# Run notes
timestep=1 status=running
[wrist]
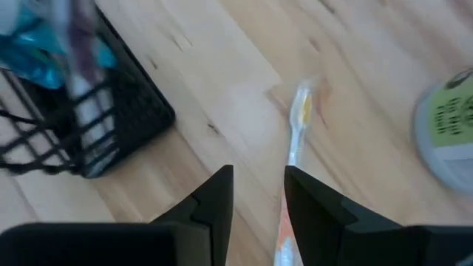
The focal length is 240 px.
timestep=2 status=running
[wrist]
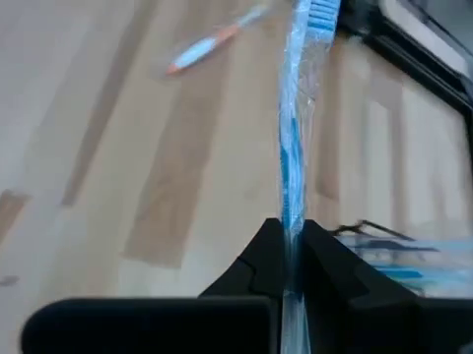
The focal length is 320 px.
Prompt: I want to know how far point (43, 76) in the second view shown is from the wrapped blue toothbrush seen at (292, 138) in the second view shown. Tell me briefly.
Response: Straight line: 9.2 inches.

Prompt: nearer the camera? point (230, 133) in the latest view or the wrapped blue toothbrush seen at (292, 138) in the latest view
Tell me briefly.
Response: The nearer one is the wrapped blue toothbrush seen at (292, 138) in the latest view.

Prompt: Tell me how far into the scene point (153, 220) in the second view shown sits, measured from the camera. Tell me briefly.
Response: About 10.3 inches from the camera.

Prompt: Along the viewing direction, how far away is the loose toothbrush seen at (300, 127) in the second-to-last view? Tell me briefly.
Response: Approximately 7.9 inches.

